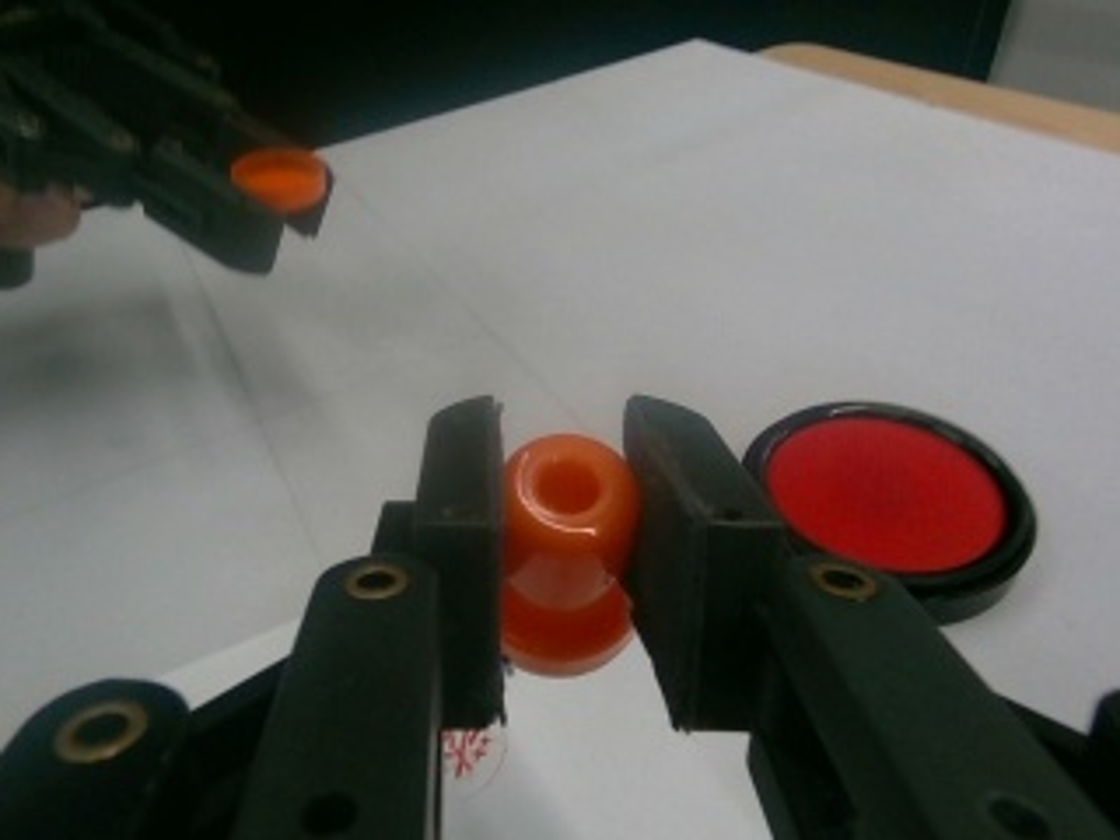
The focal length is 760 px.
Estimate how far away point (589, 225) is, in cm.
35.2
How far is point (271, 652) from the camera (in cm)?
19.4
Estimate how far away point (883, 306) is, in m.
0.277
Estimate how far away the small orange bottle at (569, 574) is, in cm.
9.3
